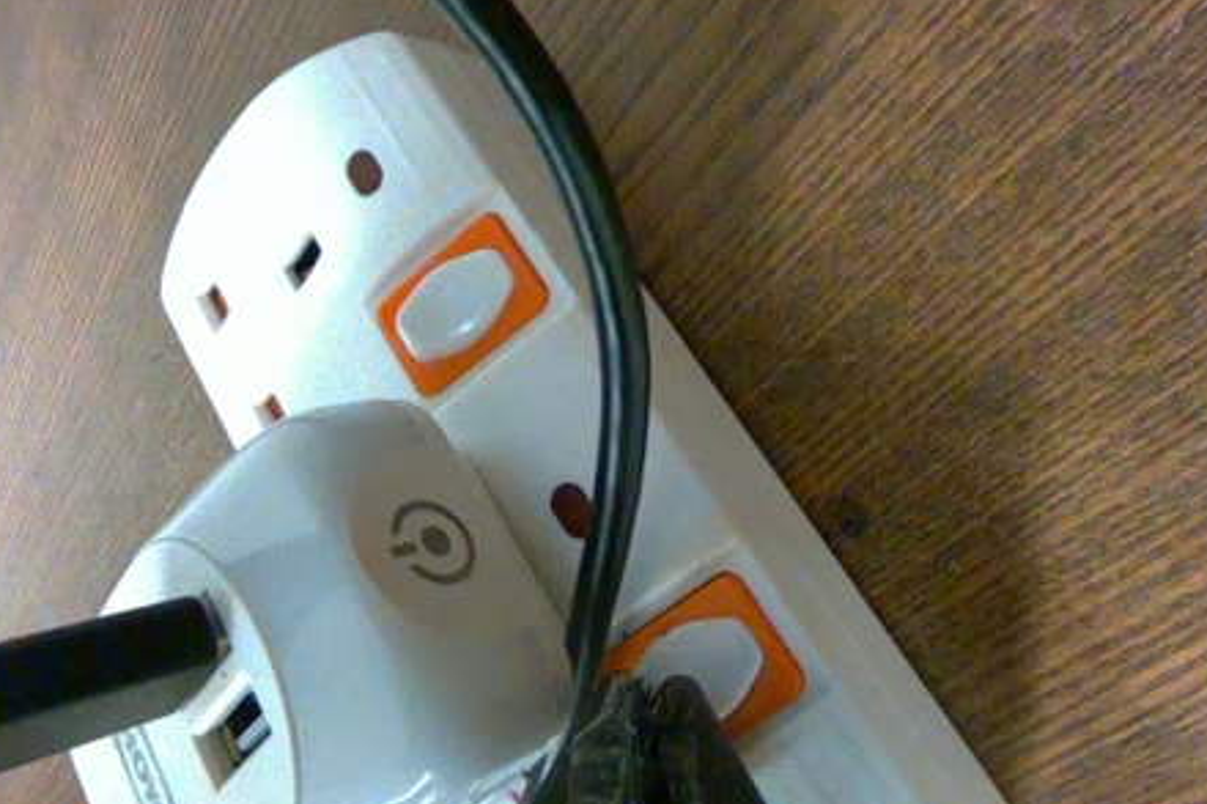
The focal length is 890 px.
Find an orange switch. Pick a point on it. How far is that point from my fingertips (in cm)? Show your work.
Where the fingertips would meet: pixel (656, 720), depth ~ 9.5 cm
Orange switch: pixel (475, 294), depth ~ 11.2 cm
Ahead = object depth - fingertip depth = 11.2 - 9.5 = 1.7 cm
Right of the fingertips ~ -2.3 cm
Down from the fingertips ~ -4.7 cm
Total distance = sqrt(ahead**2 + right**2 + down**2) = sqrt(1.7**2 + (-2.3)**2 + (-4.7)**2) = 5.5 cm
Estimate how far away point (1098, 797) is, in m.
0.100
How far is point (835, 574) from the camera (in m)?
0.109
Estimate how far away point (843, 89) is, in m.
0.108
